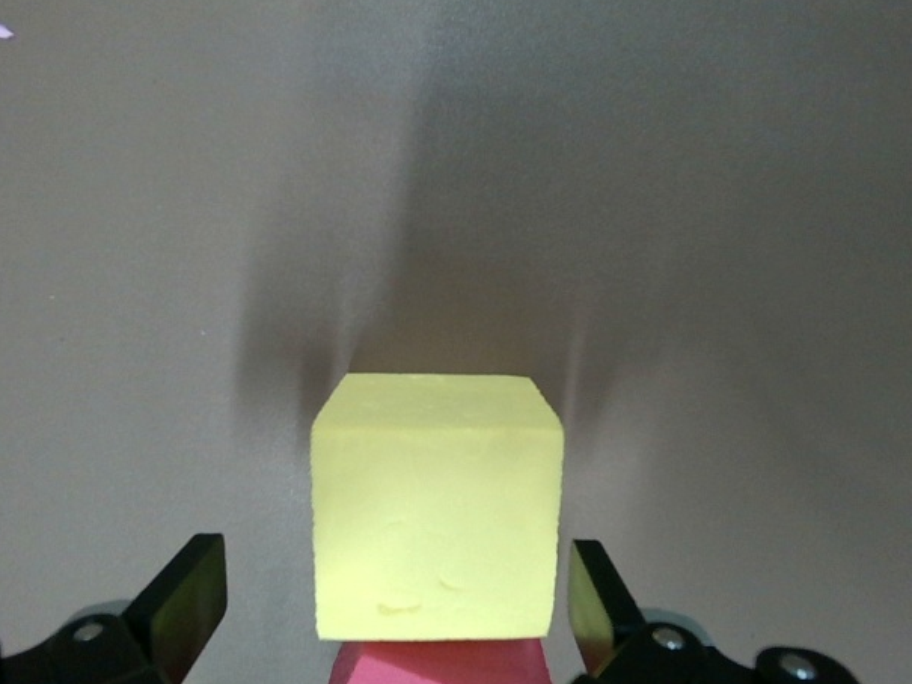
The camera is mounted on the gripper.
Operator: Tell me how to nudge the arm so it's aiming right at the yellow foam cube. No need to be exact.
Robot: 1 cm right / 3 cm up
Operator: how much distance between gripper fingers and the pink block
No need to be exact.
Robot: 3 cm
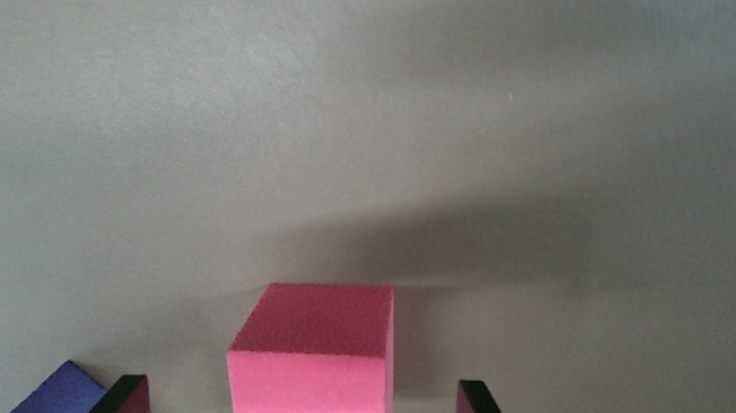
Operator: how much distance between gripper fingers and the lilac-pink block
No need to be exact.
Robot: 3 cm
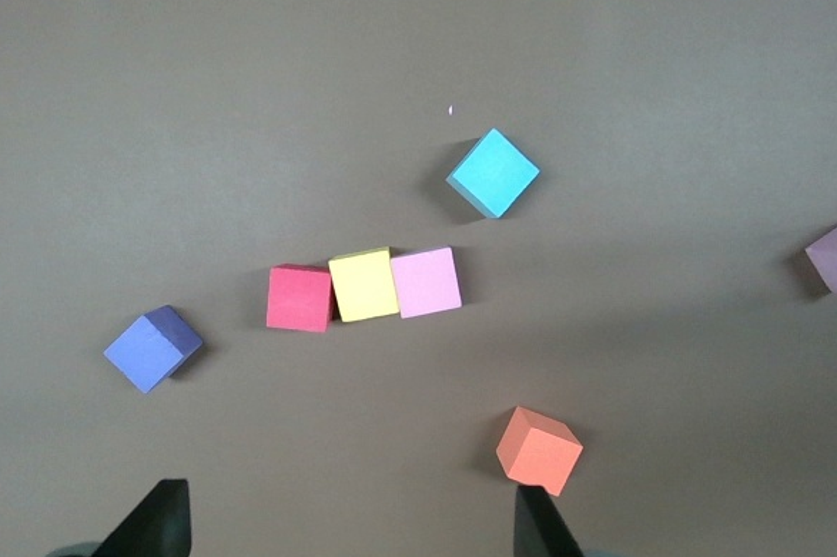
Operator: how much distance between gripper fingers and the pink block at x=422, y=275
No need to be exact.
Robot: 39 cm
